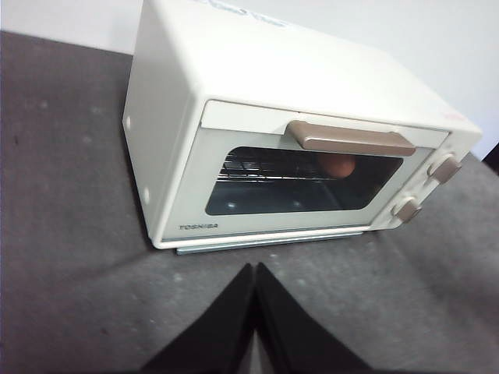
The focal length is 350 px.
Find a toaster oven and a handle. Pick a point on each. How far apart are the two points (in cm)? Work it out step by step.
Toaster oven: at (274, 132), depth ≈ 28.8 cm
Handle: at (313, 136), depth ≈ 27.9 cm
Difference across the image ≈ 3.0 cm
Depth difference = 28.8 − 27.9 = 0.9 cm
Straight-line distance = √(difference across the image² + depth difference²) = √(3.0² + 0.9²) = 3.1 cm
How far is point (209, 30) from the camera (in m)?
0.321
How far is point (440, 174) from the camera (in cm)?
43.0
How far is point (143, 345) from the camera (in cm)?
30.2
